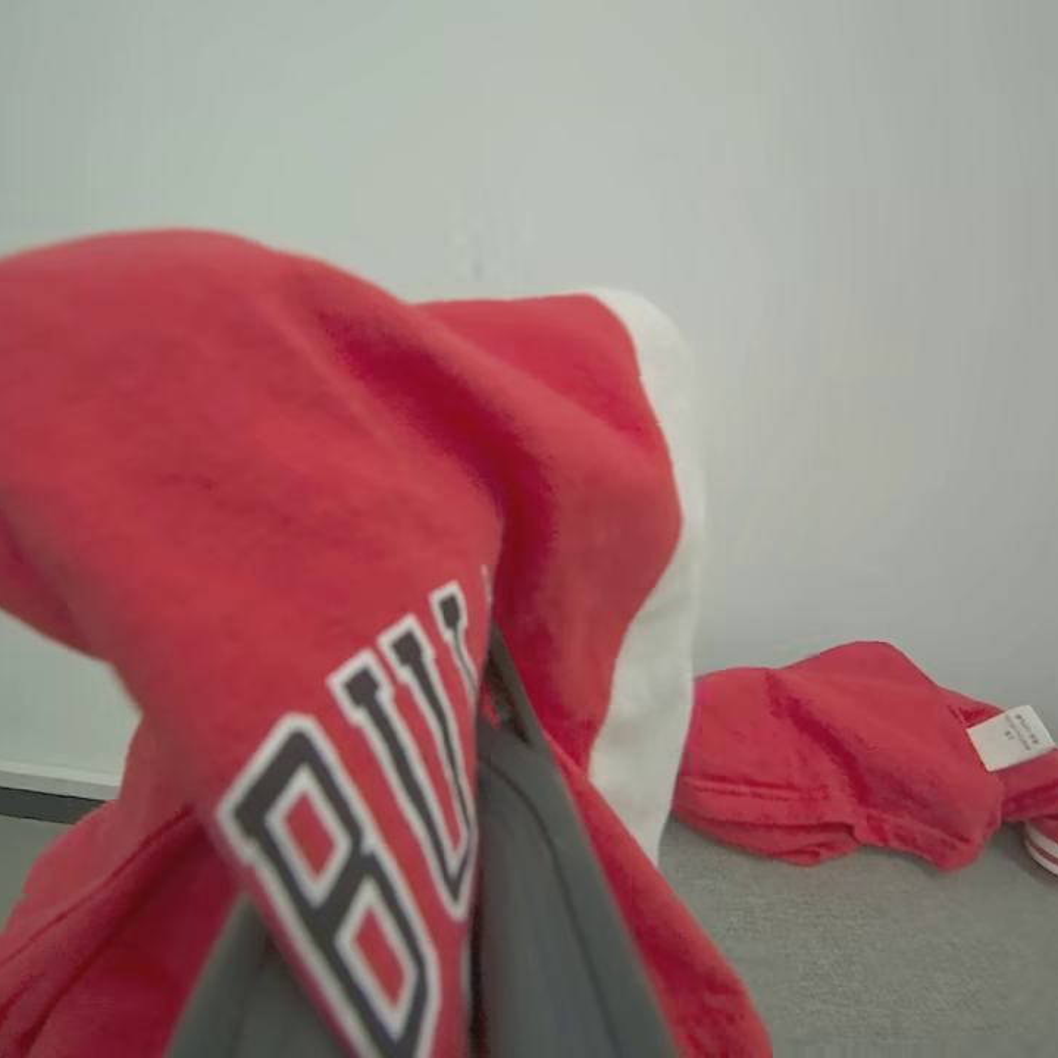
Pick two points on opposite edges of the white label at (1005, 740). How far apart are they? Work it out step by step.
True size ≈ 3.1 cm
Edge pixels: (978, 753), (1043, 724)
Size in pixels = √((1043 - 978)² + (753 - 724)²) = 71 px
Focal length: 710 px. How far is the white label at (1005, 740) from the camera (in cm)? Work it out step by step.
Depth = focal length · true size / size in pixels = 710 · 3.1 / 71 = 31.0 cm
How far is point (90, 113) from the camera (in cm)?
48.5
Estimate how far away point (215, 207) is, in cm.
51.0
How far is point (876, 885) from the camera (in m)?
0.33
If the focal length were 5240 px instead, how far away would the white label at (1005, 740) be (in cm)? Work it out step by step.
Depth = focal length · true size / size in pixels = 5240 · 3.1 / 71 = 228.8 cm
